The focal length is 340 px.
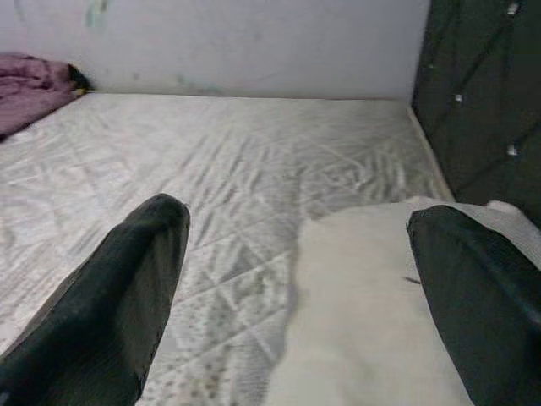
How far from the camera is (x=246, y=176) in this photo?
2.797 ft

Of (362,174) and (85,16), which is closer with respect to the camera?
(362,174)

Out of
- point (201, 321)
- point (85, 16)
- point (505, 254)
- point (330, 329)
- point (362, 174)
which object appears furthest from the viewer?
point (85, 16)

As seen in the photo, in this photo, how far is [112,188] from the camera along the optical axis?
0.831 m

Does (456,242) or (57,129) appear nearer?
(456,242)

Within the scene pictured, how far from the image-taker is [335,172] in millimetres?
849

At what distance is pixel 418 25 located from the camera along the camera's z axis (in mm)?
1064

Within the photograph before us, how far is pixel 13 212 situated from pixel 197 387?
24.22 inches

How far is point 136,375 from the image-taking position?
70 millimetres

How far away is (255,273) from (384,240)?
253 mm

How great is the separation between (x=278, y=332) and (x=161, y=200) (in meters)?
0.463

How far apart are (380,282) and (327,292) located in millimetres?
61

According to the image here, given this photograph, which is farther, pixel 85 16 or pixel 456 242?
pixel 85 16

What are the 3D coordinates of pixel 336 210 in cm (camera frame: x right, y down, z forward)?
(13.9, 2.2, 73.4)

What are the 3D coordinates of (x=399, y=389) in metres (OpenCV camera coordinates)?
(0.102, 0.150, 0.274)

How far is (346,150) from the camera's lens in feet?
3.063

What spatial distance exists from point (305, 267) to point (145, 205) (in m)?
0.396

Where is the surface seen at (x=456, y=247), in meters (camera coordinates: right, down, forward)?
(0.043, 0.011, 0.079)

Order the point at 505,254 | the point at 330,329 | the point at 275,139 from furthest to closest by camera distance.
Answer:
the point at 275,139, the point at 330,329, the point at 505,254

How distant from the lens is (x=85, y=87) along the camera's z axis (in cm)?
139.6

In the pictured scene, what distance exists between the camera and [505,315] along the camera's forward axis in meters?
0.065

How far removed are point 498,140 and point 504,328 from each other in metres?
0.618

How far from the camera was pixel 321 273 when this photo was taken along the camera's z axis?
42.4 centimetres
